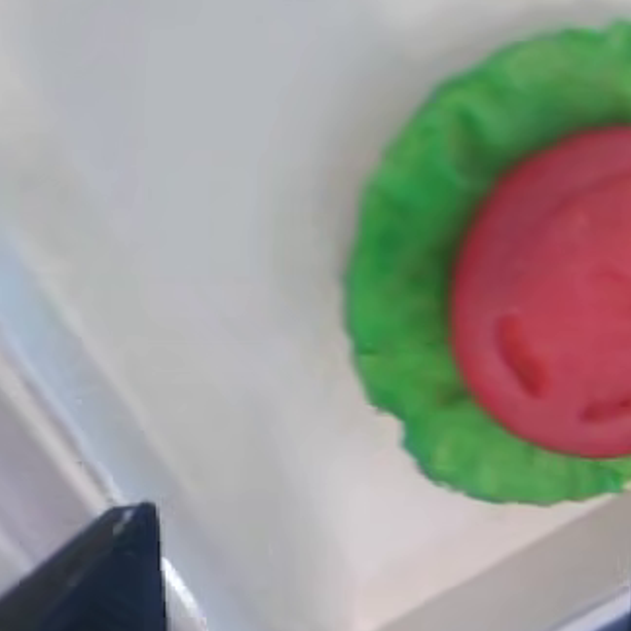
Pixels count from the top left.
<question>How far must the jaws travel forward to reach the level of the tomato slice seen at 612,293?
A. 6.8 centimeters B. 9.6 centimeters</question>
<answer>B</answer>
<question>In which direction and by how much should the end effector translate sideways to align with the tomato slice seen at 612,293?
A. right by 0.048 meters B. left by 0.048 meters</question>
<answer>A</answer>
